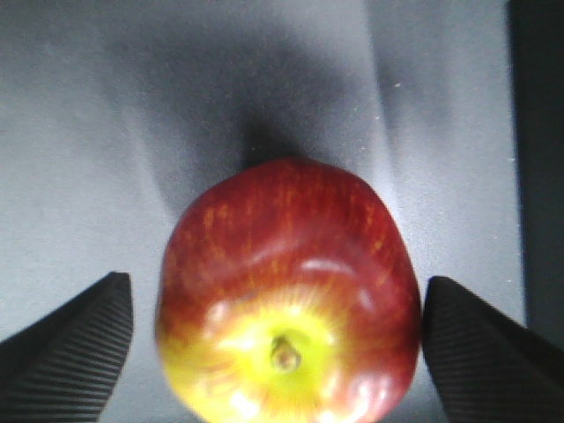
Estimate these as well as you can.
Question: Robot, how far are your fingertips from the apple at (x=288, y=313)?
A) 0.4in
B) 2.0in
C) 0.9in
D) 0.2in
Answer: C

